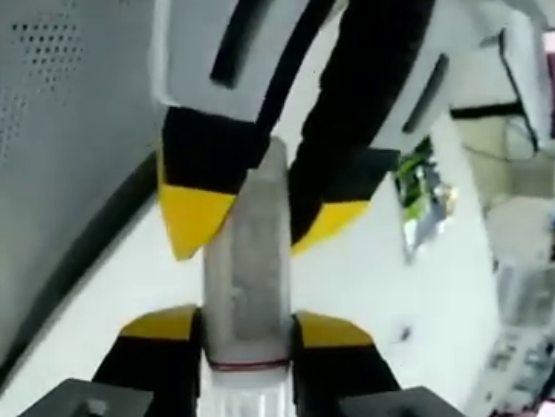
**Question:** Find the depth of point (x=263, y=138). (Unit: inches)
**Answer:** About 3.0 inches.

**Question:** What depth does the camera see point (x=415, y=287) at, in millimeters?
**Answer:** It's roughly 430 millimeters from the lens.

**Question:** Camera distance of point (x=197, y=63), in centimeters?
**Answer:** Roughly 5.7 centimeters from the viewpoint.

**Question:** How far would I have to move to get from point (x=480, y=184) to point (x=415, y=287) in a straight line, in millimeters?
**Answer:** I'd say 2493 millimeters.

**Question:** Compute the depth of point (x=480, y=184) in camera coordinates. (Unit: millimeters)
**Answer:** Looks like 2375 millimeters.

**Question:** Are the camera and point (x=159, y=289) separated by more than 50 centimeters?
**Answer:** No.

